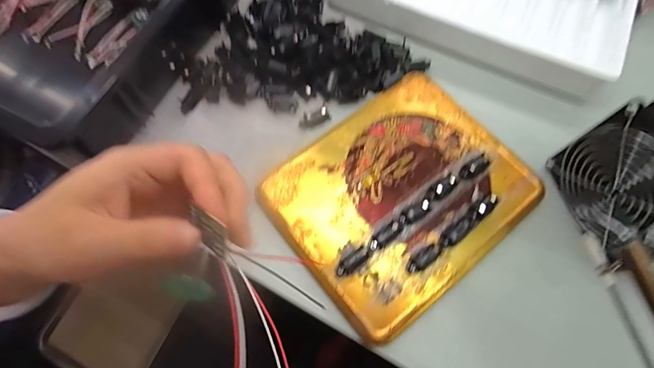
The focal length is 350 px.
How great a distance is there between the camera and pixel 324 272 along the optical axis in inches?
12.62

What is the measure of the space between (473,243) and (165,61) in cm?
38.8

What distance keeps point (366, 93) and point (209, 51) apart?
0.197 m

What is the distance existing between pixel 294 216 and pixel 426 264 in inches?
5.12

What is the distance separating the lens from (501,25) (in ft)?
1.421

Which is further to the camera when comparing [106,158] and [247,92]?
[247,92]

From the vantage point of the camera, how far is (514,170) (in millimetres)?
364

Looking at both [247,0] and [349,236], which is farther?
[247,0]

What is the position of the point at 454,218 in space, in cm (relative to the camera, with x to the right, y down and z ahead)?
(12.3, 3.3, 34.1)

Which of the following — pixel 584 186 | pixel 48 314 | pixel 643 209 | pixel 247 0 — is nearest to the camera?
pixel 643 209

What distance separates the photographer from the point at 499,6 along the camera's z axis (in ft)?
1.458

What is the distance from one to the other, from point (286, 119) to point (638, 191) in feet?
1.086

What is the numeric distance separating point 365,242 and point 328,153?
3.95 inches

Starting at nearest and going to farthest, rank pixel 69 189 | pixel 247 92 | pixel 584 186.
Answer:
pixel 69 189
pixel 584 186
pixel 247 92

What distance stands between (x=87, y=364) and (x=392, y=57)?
925mm

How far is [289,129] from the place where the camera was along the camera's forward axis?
1.292 ft

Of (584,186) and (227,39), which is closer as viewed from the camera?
(584,186)

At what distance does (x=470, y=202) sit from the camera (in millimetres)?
348

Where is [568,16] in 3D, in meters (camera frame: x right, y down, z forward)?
(0.294, -0.204, 0.433)

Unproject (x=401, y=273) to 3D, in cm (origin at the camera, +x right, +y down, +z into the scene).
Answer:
(6.8, 8.2, 32.1)

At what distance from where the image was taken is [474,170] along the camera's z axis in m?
0.349

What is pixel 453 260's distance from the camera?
0.329m

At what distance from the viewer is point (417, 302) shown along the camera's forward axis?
313mm
